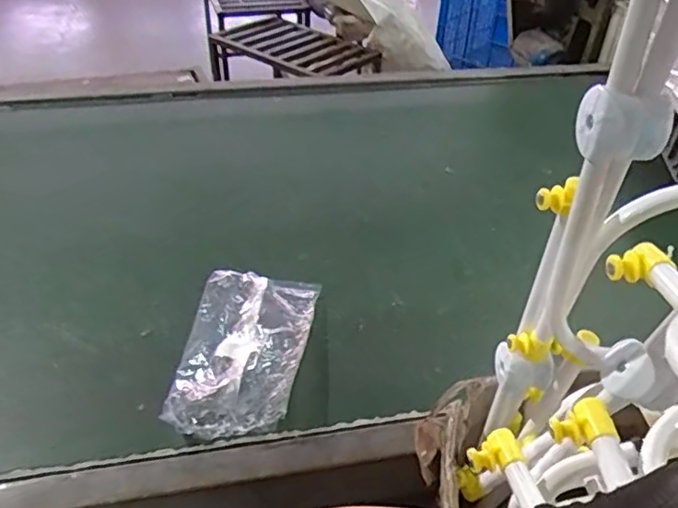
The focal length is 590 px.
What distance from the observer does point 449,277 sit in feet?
3.24

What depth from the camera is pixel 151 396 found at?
76.6 centimetres

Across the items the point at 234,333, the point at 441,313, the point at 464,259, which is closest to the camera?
the point at 234,333

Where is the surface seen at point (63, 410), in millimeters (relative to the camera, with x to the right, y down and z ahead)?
(-351, 200, 747)

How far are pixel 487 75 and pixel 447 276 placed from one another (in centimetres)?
82.6

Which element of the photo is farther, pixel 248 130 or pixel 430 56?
pixel 430 56

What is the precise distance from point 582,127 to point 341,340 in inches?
21.54

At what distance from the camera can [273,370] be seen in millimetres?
780

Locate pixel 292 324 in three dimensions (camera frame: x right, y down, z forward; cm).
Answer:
(-6.8, 10.3, 85.9)

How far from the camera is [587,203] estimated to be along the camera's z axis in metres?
0.41

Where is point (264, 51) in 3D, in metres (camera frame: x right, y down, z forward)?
(-0.269, -0.734, 2.130)

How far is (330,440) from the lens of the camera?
72.8cm

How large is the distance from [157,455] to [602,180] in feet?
1.91

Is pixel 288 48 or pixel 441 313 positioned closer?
pixel 441 313

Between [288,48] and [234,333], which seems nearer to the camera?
[234,333]

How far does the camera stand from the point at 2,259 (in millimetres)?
967

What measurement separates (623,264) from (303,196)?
1.54m

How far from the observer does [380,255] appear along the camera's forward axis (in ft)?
3.35

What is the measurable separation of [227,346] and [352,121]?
0.98 metres

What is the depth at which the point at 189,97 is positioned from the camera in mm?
1406

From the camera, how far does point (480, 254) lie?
1024 millimetres

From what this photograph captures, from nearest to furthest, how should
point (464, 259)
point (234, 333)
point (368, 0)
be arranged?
point (234, 333)
point (464, 259)
point (368, 0)

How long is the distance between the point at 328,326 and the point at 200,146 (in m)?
0.89
